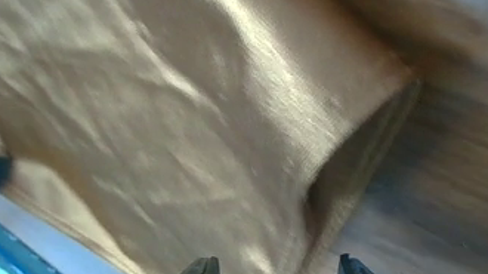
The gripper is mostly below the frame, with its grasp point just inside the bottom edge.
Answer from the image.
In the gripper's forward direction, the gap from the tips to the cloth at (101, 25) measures 7.2 centimetres.
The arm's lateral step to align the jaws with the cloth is 5.4 centimetres to the left.
